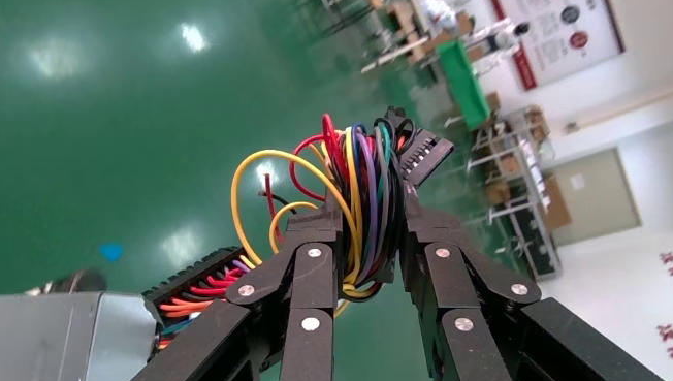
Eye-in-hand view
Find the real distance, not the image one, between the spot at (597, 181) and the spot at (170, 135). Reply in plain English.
roughly 7.74 m
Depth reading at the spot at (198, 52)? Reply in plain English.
Around 2.31 m.
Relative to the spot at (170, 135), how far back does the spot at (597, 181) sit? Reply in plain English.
by 5.71 m
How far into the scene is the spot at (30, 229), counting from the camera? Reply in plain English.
The spot at (30, 229) sits about 1.34 m away.
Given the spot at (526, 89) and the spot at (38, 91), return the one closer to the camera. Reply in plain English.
It's the spot at (38, 91).
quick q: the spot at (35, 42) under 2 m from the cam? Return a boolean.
true
